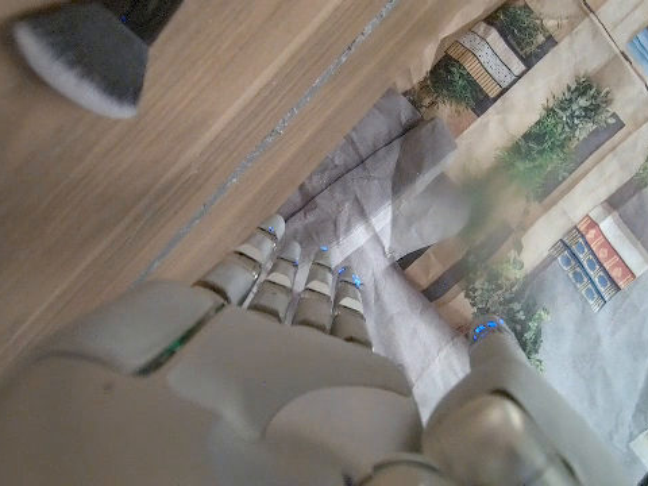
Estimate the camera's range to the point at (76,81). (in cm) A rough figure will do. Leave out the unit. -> 10
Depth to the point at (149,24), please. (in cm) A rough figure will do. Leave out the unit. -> 11
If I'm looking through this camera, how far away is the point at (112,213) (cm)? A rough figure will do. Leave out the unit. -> 19
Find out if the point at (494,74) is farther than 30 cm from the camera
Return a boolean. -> True
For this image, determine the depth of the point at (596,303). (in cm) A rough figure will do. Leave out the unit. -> 56
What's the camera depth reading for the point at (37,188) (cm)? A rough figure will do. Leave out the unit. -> 14
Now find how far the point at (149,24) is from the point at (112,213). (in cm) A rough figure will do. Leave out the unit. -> 12
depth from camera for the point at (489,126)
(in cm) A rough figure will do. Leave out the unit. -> 56
